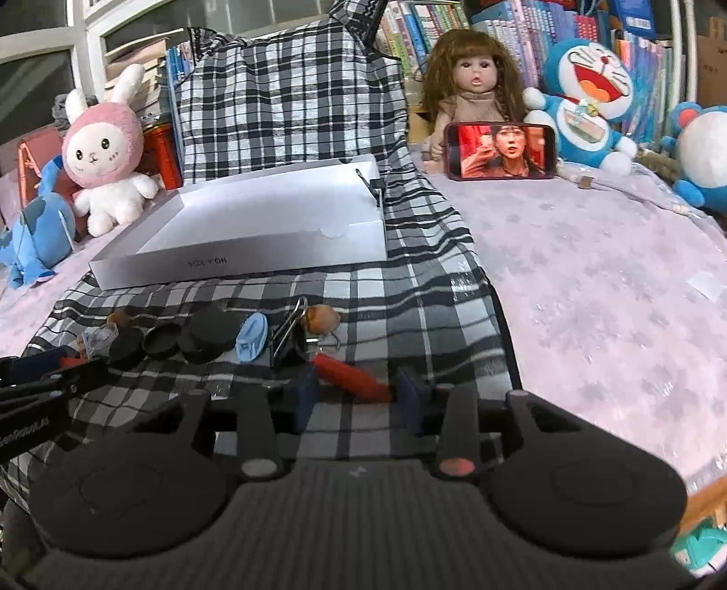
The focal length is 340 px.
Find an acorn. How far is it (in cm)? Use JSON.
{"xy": [319, 320], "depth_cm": 19.8}
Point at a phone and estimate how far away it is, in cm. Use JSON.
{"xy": [500, 150], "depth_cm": 40.5}
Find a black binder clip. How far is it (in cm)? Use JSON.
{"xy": [289, 347], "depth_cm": 18.3}
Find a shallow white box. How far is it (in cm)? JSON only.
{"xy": [311, 213], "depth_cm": 35.6}
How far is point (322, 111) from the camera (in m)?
0.495
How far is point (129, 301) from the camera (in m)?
0.261
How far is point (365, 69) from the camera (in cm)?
47.6
